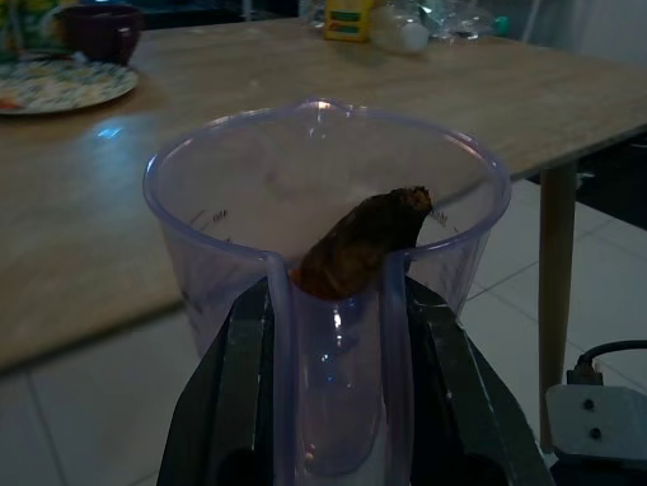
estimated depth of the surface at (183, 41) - 76.3 centimetres
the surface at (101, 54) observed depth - 57.8 centimetres
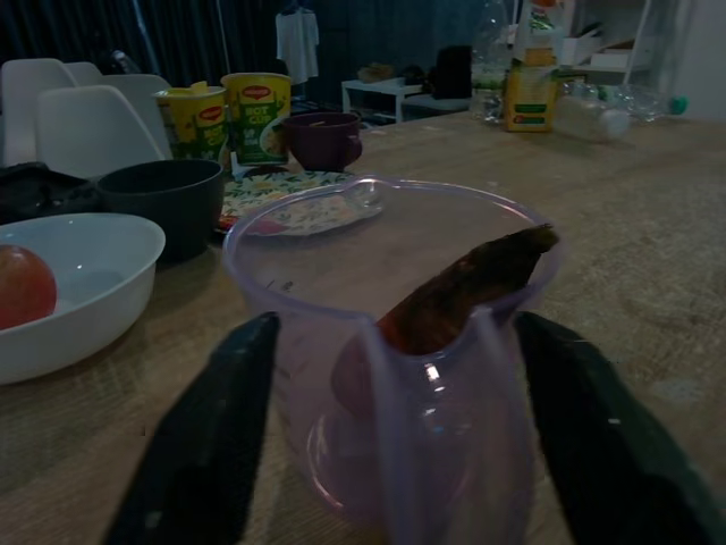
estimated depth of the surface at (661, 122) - 77.7 centimetres
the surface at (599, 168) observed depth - 54.9 centimetres
